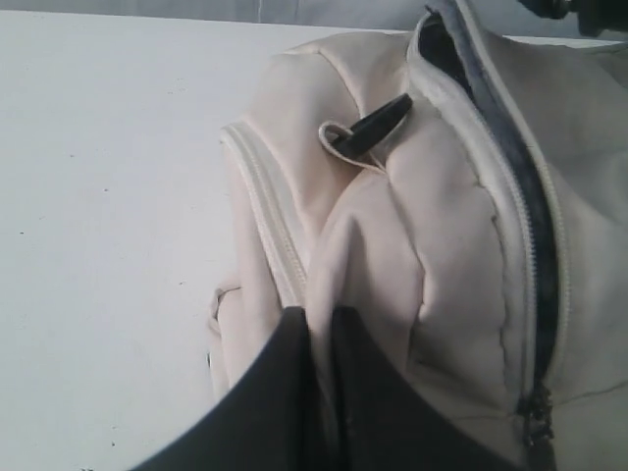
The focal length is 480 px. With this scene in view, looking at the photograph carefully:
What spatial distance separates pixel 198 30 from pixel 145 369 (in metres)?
0.413

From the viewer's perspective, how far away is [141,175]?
405 mm

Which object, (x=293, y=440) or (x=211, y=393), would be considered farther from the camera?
(x=211, y=393)

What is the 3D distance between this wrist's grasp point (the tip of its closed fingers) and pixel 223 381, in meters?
0.202

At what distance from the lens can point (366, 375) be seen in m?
0.085

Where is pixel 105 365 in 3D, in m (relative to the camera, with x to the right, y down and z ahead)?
(-0.126, 0.092, 0.296)

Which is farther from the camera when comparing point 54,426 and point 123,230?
point 123,230

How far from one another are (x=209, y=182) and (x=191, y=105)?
0.350 feet

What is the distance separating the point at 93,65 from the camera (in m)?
0.493

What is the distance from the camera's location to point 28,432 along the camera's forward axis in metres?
0.265

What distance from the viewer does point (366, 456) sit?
6.1 centimetres

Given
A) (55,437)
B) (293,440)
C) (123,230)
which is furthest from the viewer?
(123,230)

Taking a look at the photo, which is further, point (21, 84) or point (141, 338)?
point (21, 84)

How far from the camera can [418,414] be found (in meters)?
0.073

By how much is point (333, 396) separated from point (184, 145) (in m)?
0.379

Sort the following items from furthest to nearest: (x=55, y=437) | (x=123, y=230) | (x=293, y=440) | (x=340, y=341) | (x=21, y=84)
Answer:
(x=21, y=84)
(x=123, y=230)
(x=55, y=437)
(x=340, y=341)
(x=293, y=440)

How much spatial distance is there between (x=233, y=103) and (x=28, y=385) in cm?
30.8

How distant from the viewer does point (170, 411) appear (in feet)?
0.933

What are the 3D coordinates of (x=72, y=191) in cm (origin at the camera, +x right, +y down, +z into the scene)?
(-18.8, -1.7, 38.0)

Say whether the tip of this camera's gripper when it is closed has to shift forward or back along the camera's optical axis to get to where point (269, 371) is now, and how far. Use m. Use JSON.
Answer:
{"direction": "back", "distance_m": 0.034}

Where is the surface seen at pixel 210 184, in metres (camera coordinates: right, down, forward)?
(-0.087, -0.024, 0.410)

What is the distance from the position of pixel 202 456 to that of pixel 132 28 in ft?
1.889

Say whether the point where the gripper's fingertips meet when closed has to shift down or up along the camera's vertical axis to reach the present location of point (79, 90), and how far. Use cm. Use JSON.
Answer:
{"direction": "up", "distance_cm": 14.8}

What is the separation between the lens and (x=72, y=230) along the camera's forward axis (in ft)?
1.170

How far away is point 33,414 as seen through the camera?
0.271 meters

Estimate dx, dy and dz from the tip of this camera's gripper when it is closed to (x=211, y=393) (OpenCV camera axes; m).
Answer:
(-0.063, 0.078, 0.175)

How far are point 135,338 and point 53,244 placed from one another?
0.098 meters
